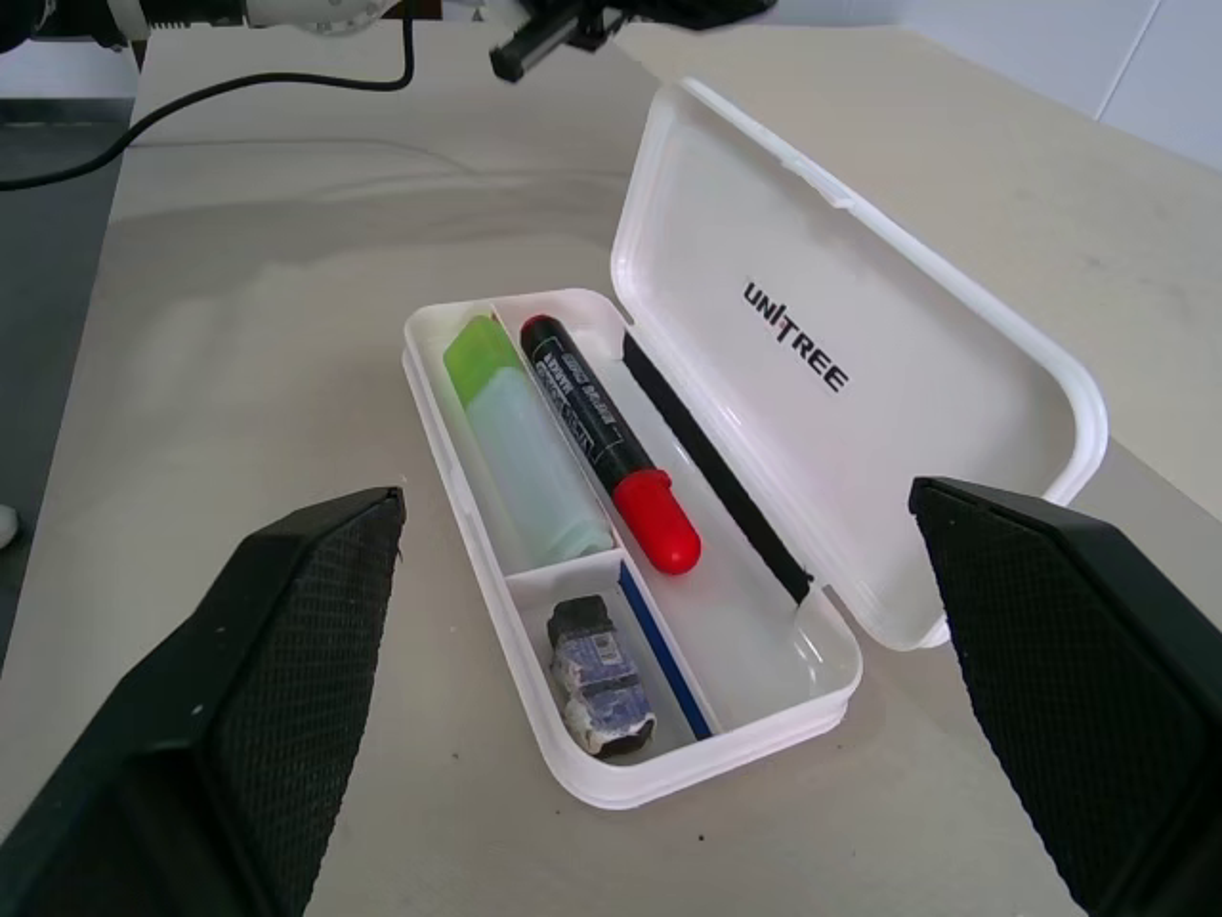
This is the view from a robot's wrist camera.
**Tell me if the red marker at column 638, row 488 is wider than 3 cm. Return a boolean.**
false

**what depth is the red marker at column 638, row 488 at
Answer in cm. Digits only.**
23.2

